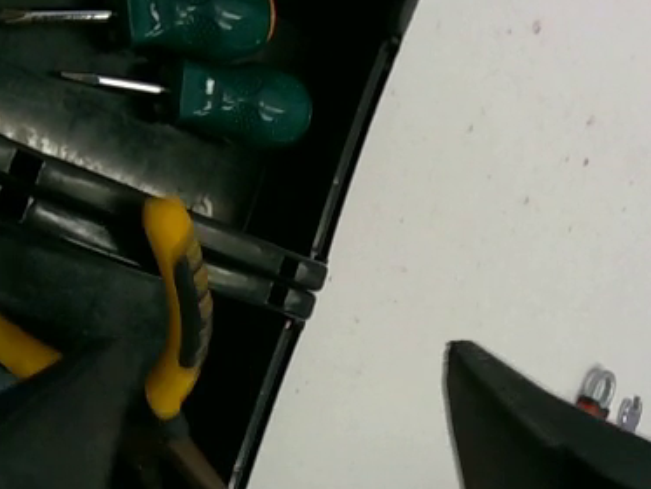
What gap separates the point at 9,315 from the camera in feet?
0.791

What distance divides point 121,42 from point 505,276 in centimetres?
28.3

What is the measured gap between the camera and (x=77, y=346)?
0.849ft

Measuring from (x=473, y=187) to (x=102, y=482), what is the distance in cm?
30.9

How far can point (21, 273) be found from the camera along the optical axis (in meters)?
0.242

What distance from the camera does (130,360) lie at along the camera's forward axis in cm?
27.3

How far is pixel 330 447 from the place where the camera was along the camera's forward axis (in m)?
0.357

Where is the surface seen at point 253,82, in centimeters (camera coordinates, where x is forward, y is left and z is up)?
(25.8, 2.7, 6.0)

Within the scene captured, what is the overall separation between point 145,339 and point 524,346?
27.7 cm

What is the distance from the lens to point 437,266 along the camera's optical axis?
389 mm

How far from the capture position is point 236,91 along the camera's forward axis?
0.836 ft

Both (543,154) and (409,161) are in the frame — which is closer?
(409,161)

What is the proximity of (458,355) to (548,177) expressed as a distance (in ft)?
1.093

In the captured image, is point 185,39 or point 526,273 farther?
point 526,273

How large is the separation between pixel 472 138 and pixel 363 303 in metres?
0.116

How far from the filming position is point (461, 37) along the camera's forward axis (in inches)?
14.73

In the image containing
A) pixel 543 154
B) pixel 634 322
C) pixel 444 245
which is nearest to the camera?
pixel 444 245

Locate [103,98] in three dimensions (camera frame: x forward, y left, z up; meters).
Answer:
(0.251, 0.081, 0.053)

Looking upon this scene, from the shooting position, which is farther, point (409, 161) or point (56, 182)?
point (409, 161)

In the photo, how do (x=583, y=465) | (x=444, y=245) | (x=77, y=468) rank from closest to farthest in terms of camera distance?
(x=583, y=465) < (x=77, y=468) < (x=444, y=245)

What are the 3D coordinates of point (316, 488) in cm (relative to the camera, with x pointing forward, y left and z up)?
(35.4, 0.5, -12.9)

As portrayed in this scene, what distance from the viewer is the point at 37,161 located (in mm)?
167

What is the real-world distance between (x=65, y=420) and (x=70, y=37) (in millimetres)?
169
